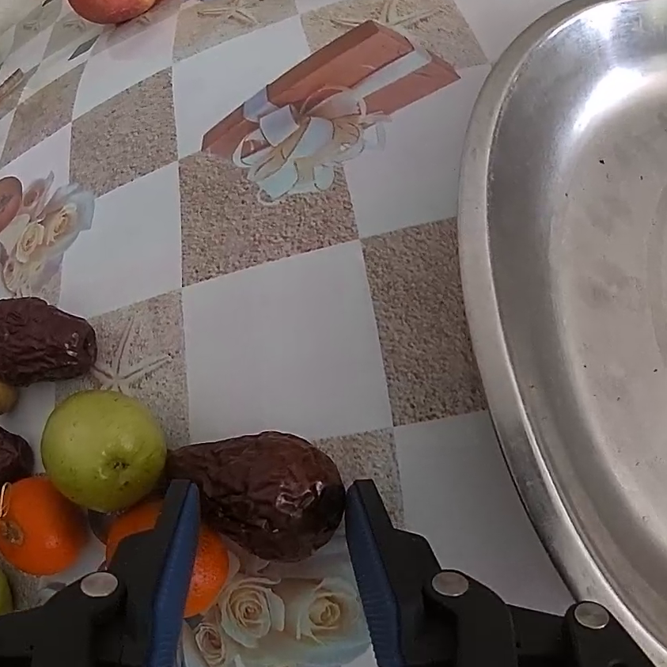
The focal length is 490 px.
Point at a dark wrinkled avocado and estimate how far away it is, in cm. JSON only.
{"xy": [271, 490], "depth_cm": 11.5}
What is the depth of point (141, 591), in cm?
7.6
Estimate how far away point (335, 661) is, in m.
0.123
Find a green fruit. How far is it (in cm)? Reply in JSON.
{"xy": [100, 441], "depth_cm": 13.4}
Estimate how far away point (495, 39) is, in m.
0.141
